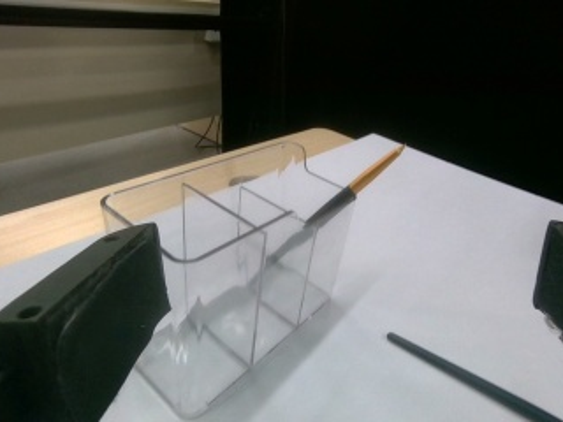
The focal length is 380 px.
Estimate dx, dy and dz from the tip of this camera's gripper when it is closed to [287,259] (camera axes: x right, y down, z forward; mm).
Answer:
(-15, 17, 82)

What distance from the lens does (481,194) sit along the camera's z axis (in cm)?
45.0

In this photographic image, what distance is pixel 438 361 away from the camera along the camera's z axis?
0.752ft

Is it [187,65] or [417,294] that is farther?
[187,65]

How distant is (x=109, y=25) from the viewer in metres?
0.923

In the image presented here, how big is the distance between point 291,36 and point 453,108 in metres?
0.634

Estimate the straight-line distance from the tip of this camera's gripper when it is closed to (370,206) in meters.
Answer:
0.291

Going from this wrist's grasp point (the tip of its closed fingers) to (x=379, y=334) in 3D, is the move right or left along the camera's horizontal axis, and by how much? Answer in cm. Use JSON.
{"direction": "right", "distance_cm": 4.6}

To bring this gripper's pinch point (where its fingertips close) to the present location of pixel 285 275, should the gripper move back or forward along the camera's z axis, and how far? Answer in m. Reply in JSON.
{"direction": "forward", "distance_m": 0.087}

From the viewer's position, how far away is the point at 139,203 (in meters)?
0.184

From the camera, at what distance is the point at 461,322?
265 mm

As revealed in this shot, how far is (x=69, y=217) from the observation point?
1.184 feet

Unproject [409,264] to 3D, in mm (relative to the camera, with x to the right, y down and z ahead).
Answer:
(109, 46, 317)

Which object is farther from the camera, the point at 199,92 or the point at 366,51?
the point at 199,92

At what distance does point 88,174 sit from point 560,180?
5.612 ft

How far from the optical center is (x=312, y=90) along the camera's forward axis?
1355 millimetres

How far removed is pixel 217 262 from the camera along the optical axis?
0.497 ft

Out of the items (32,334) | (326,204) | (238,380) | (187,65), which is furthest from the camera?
(187,65)

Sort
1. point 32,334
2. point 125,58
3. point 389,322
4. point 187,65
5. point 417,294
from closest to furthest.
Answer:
point 32,334 < point 389,322 < point 417,294 < point 125,58 < point 187,65

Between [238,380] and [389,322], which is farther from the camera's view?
[389,322]

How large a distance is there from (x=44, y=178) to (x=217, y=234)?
1.706 meters

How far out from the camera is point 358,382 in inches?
8.54

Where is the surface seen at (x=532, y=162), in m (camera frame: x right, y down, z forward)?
(0.622, -0.120, 0.896)

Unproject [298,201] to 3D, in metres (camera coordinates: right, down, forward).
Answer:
(0.012, -0.006, 0.256)

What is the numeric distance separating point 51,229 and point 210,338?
0.796ft

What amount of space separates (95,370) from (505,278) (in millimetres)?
335

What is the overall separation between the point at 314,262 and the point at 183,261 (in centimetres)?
9.7
